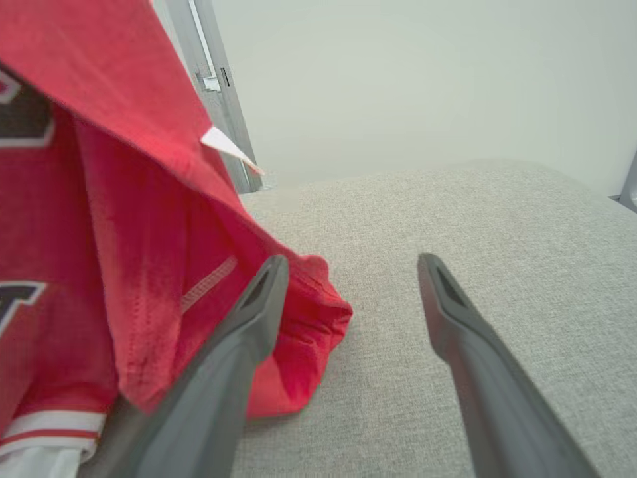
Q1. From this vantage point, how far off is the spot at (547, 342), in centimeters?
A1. approximately 19.5 cm

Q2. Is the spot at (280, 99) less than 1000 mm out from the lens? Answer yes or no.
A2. yes

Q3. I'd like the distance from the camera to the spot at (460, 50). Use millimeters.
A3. approximately 601 mm

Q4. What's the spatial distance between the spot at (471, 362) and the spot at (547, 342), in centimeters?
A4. approximately 17.2 cm

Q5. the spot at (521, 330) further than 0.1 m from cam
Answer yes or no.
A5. yes

